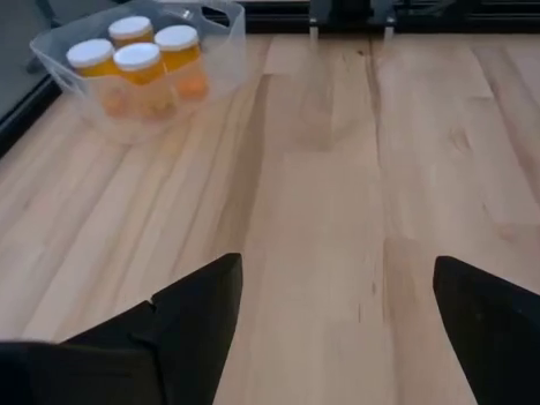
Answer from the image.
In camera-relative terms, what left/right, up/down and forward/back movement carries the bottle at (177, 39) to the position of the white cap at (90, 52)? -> 86 mm left, 19 mm down, 13 mm back
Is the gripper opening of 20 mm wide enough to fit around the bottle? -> No
